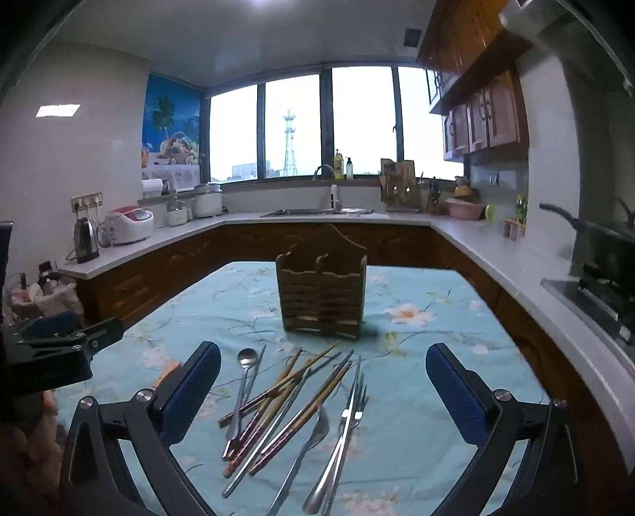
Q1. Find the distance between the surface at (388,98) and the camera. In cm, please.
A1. 190.7 cm

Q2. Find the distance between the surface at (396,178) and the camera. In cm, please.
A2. 181.9 cm

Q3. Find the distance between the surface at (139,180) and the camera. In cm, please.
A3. 129.8 cm

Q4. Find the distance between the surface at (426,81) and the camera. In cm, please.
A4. 162.6 cm

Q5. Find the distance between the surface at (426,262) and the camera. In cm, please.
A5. 154.2 cm

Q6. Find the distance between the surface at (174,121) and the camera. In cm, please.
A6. 155.6 cm

